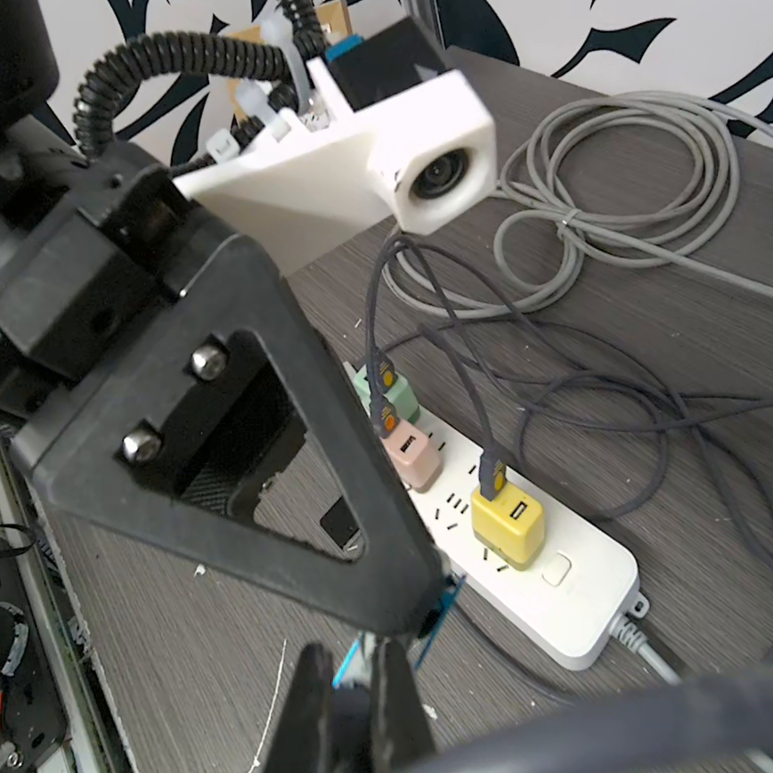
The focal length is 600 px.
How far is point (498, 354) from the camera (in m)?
0.509
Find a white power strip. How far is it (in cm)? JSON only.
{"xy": [570, 594], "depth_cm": 35.9}
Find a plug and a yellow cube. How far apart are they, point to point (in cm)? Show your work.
Plug: pixel (416, 456), depth ≈ 40.1 cm
Yellow cube: pixel (510, 516), depth ≈ 35.2 cm
Gap across the image ≈ 5.6 cm
Depth gap = 40.1 - 35.2 = 4.9 cm
Total distance = sqrt(gap across the image^2 + depth gap^2) = sqrt(5.6^2 + 4.9^2) = 7.4 cm
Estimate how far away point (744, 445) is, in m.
0.404
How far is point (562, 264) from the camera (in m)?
0.524
